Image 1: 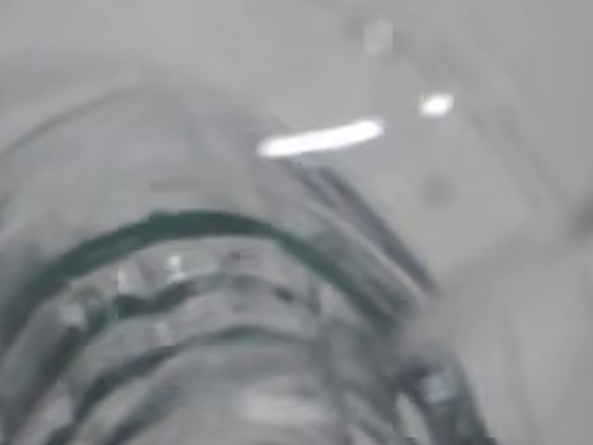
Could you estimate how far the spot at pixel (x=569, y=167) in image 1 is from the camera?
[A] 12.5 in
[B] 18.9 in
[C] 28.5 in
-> B
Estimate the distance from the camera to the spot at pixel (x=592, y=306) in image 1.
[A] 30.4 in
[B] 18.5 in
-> B
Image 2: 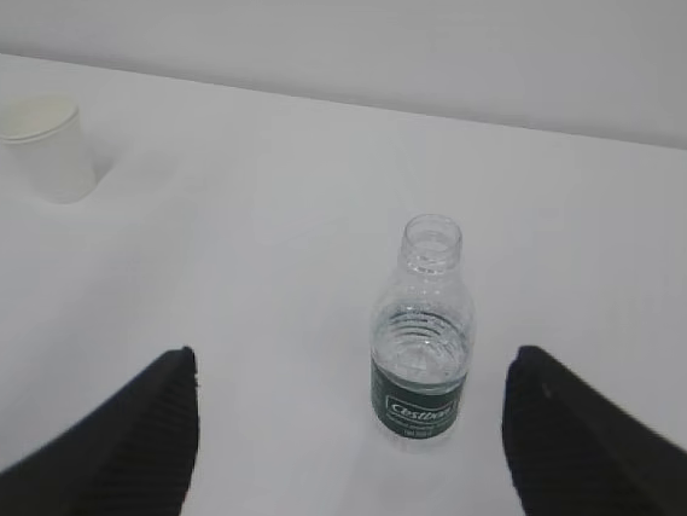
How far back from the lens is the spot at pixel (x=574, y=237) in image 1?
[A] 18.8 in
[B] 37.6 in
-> A
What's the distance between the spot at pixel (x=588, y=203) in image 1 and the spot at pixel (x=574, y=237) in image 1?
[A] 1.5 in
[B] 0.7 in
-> B
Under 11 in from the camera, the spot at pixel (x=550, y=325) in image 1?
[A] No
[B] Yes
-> A
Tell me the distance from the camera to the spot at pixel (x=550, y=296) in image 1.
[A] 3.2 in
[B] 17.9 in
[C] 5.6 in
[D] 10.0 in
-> B
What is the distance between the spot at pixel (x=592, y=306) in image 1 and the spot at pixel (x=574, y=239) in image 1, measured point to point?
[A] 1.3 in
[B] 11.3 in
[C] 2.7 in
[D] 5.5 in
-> A
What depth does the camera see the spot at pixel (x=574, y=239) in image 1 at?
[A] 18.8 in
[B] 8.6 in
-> A
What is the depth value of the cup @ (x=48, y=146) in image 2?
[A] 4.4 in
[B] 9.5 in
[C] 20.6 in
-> C
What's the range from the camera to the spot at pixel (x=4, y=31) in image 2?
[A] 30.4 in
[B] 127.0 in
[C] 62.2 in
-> A
